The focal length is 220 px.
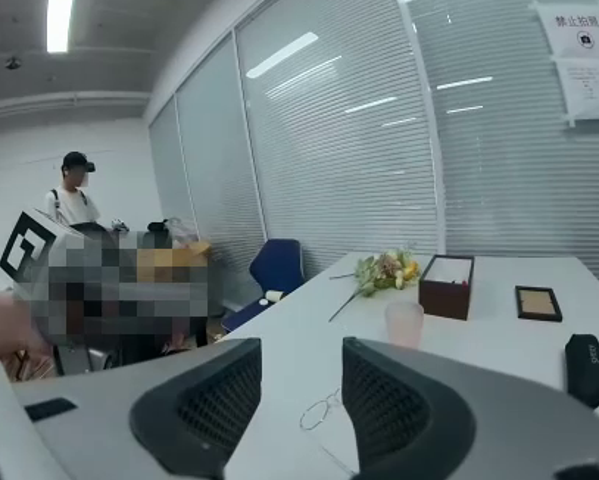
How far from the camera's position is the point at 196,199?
214.9 centimetres

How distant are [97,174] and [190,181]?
65.54 inches

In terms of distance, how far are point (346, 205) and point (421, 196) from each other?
36.7 cm

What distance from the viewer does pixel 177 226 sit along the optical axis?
269.1cm

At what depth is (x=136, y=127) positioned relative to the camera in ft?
8.656

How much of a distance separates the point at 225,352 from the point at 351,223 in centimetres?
107.7

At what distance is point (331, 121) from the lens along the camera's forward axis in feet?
3.353

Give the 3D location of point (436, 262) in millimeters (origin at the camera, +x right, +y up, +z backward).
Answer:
(412, -71, -611)

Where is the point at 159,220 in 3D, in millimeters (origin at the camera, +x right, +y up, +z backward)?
(-2049, 280, -2959)

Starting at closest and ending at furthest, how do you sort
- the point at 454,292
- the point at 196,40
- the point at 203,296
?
the point at 203,296
the point at 454,292
the point at 196,40

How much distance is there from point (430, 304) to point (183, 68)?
2.710m

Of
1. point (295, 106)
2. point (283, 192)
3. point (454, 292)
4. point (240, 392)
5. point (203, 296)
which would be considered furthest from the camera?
point (283, 192)

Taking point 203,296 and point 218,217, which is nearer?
point 203,296

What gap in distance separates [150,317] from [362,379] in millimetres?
170

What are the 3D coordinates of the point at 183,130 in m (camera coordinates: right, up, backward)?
(-1.208, 1.130, -2.017)

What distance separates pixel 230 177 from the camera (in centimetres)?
167.7

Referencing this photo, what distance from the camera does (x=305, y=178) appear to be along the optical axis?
4.004 ft

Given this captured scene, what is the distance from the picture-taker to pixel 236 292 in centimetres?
209.2

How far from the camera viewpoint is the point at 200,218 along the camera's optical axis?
2182 millimetres

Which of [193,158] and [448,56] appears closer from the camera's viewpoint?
[448,56]

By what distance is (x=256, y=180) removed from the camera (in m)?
1.473

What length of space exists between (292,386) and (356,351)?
1.264ft

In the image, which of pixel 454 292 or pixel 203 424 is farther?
pixel 454 292
